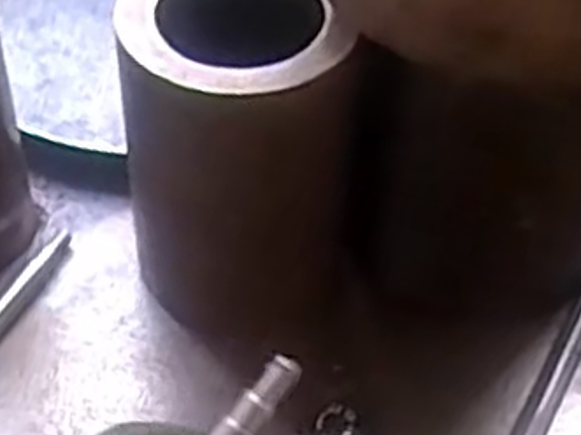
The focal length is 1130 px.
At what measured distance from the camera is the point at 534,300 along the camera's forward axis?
1.537 ft

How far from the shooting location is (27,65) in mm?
550

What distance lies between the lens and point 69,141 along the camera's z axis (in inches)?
20.46

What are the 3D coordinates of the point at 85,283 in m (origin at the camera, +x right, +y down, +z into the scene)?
(-0.089, 0.029, 0.486)

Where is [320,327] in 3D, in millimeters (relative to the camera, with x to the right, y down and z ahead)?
(12, 45, 467)

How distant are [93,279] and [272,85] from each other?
0.152 meters

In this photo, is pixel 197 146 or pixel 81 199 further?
pixel 81 199

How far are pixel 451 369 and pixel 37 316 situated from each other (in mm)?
174

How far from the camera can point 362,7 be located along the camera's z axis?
36.6 centimetres

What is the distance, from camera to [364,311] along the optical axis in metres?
0.480

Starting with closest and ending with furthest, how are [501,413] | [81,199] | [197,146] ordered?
[197,146] → [501,413] → [81,199]

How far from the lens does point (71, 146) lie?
521mm

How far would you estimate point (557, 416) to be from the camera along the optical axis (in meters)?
0.447

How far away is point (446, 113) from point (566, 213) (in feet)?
0.227

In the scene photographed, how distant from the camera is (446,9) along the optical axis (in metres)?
0.341

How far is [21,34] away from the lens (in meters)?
0.566

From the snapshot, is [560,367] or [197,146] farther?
[560,367]

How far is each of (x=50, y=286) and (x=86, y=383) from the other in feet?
0.169

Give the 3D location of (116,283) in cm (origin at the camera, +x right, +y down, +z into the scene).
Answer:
(-7.6, 2.9, 48.7)

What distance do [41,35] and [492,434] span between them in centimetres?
29.7

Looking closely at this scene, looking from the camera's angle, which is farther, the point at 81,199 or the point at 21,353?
the point at 81,199

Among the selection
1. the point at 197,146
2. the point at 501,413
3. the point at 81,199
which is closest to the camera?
the point at 197,146
